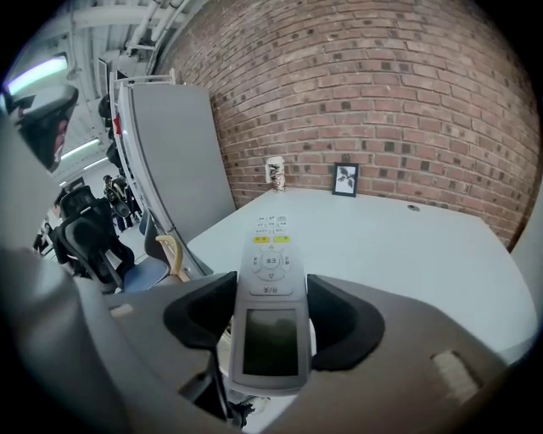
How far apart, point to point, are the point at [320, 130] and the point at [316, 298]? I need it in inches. ~25.0 in
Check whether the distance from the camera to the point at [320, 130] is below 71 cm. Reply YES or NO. YES
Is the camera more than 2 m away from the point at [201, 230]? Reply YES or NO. NO
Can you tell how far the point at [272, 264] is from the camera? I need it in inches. It's 3.7 in away.
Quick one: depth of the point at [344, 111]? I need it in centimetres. Close to 40.4 cm.
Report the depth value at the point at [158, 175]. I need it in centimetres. Its depth is about 51.0 cm.
